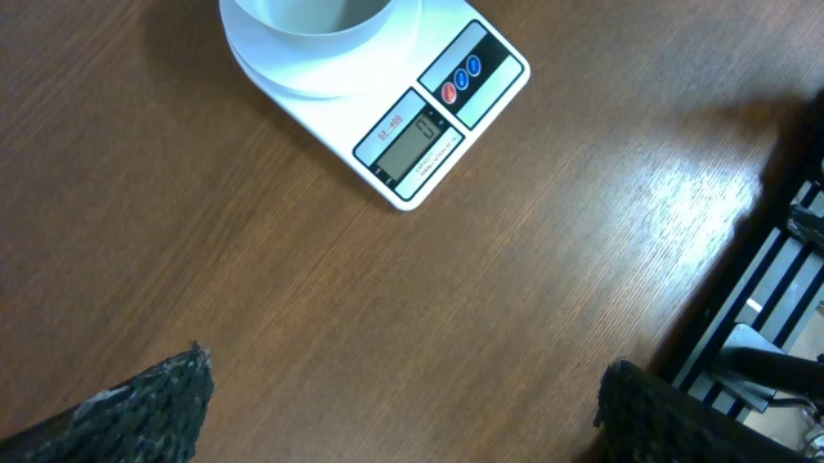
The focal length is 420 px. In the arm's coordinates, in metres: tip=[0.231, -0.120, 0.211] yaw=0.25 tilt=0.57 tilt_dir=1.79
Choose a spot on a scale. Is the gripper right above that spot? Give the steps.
Scale: at (399, 100)
Where the gripper would land: (404, 309)
Error right in the picture ~ -0.007 m
Error up in the picture ~ 0.152 m
Picture right, in the arm's axes = (cos(yaw), sin(yaw)) = (cos(0.25), sin(0.25)) = (0.969, 0.247)
Picture up, in the arm's axes = (-sin(yaw), cos(yaw)) = (-0.247, 0.969)
Move = error right * picture right + error up * picture up = -0.007 * (0.969, 0.247) + 0.152 * (-0.247, 0.969) = (-0.044, 0.146) m
Target = tip + move = (0.231, -0.120) + (-0.044, 0.146) = (0.187, 0.026) m
Length of the move = sqrt((-0.044)**2 + 0.146**2) = 0.152 m
Lined up (within 0.02 m)? 0.152 >= 0.02, so no
